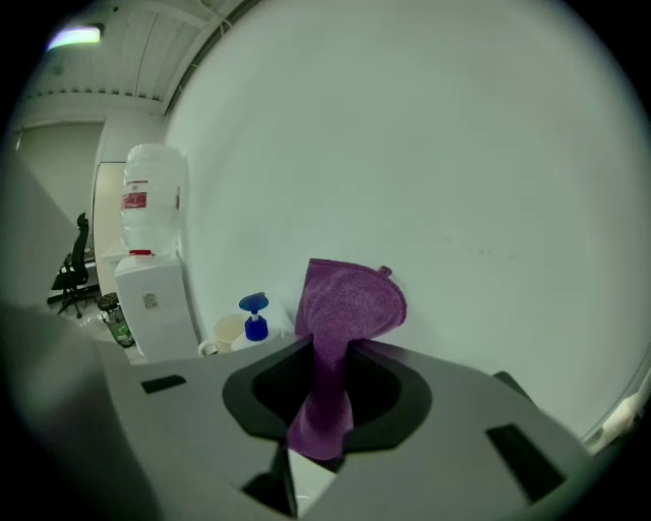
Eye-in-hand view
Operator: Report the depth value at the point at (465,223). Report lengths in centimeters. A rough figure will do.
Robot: Approximately 11 cm.
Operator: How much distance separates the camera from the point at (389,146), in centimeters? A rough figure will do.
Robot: Approximately 12 cm.
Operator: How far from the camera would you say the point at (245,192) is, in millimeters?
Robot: The depth is 238 mm.
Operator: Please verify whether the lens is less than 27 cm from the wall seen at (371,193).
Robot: Yes
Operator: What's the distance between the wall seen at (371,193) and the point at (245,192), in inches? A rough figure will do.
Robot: My estimate is 9 in.
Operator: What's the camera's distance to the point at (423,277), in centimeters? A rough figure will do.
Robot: The point at (423,277) sits about 13 cm away.
